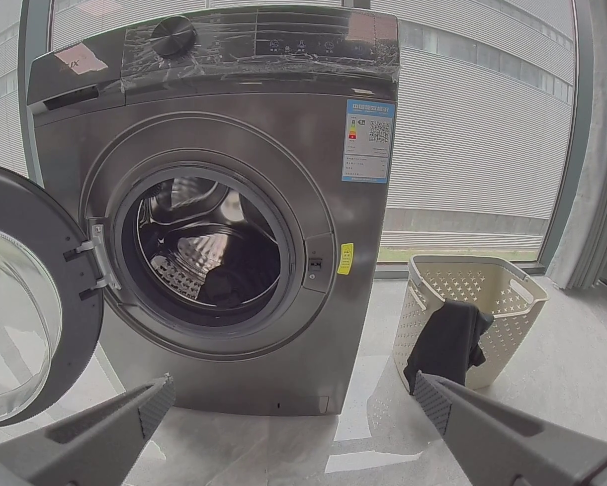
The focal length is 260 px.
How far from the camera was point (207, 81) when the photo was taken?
0.950 ft

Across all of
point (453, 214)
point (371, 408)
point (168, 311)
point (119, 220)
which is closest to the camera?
point (119, 220)

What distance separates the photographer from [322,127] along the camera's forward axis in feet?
1.067

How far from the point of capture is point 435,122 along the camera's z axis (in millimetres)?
1078

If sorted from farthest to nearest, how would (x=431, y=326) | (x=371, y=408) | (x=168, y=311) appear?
(x=371, y=408), (x=431, y=326), (x=168, y=311)

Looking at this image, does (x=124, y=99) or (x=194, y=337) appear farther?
(x=194, y=337)

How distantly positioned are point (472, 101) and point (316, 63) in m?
1.203

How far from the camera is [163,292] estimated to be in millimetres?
492

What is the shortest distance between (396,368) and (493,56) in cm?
150.8

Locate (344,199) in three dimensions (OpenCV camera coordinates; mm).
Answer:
(59, -63, 368)

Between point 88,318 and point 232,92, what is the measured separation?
449 mm

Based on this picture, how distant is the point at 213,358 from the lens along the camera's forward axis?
1.616 feet

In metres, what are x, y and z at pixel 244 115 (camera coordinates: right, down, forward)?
(-0.076, -0.168, 0.315)

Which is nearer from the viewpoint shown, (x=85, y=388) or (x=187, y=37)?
(x=187, y=37)

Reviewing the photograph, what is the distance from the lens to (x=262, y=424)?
0.578 metres

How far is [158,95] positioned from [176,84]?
0.102 ft

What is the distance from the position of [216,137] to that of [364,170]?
21.0 centimetres

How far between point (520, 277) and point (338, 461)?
2.403 feet

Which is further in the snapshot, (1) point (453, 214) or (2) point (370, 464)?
(1) point (453, 214)

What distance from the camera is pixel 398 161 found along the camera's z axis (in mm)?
1141

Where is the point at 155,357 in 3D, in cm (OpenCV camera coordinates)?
(-32.7, 25.5, 49.1)

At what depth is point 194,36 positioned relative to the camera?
0.262 m

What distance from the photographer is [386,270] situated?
4.208 feet
